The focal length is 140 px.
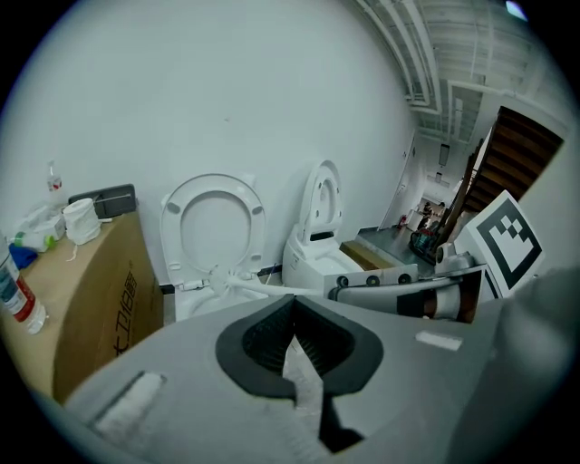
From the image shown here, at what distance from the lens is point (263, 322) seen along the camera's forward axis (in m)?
0.068

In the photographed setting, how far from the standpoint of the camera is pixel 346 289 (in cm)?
11.8

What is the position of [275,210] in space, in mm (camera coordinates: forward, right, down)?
(902, -101, -130)

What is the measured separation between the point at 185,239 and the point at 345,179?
127.3 centimetres

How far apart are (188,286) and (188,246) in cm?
16.5

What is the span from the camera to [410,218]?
370.2 centimetres

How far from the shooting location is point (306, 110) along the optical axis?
26.30 inches

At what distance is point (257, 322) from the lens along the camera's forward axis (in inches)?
2.59

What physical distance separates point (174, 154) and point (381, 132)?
1.835 meters

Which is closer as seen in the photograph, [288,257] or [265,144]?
[265,144]

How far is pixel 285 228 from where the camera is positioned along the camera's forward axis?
40.62 inches

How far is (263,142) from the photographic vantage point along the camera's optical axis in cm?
64.1

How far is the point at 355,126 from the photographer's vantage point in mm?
939

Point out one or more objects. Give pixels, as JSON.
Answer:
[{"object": "handle", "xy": [263, 287]}]

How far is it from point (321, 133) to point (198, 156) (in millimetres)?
763

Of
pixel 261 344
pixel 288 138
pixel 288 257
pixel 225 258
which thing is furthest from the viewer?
pixel 288 257

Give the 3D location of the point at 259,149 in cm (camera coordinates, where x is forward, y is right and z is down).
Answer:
(64.9, -16.5, -42.6)

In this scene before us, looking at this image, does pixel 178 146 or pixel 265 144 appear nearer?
pixel 178 146
